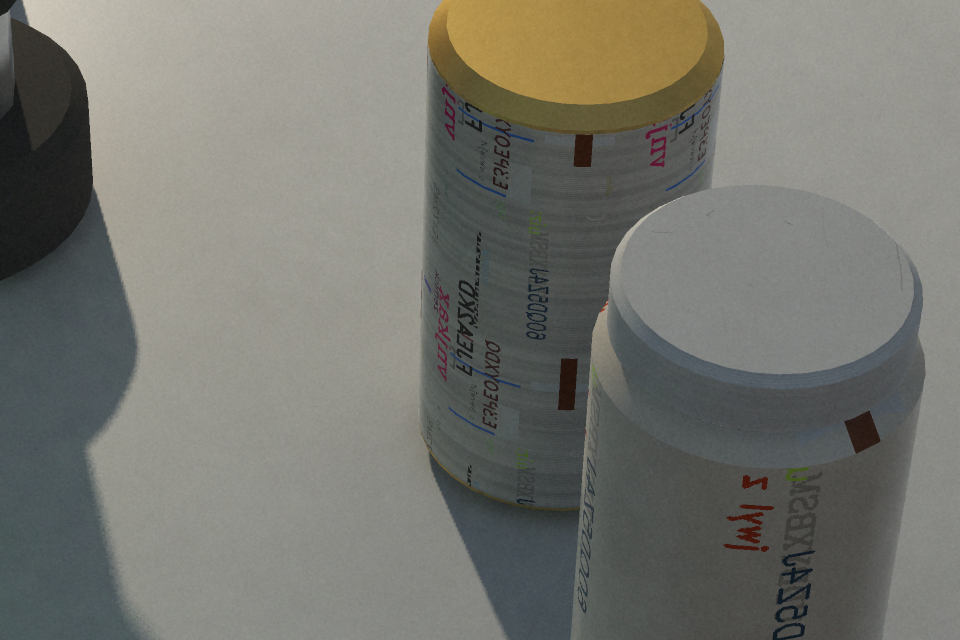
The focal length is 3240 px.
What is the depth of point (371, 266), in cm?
84.3
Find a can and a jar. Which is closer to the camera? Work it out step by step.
Can: pixel (544, 214), depth ≈ 71.2 cm
Jar: pixel (748, 423), depth ≈ 61.3 cm
Compare the depths: 61.3 < 71.2
Closer: jar
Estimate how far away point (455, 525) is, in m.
0.772
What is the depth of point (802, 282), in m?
0.628
